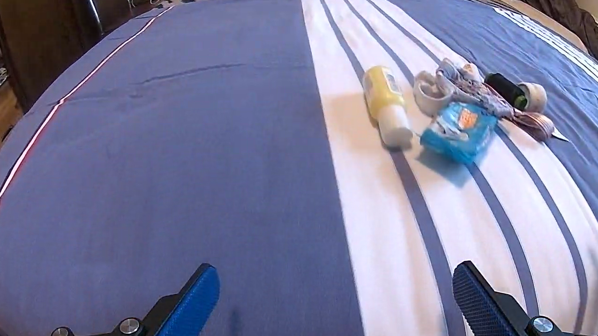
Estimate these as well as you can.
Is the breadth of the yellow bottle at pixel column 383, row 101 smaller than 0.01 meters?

no

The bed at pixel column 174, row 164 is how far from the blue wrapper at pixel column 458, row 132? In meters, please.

That's roughly 0.215 meters.

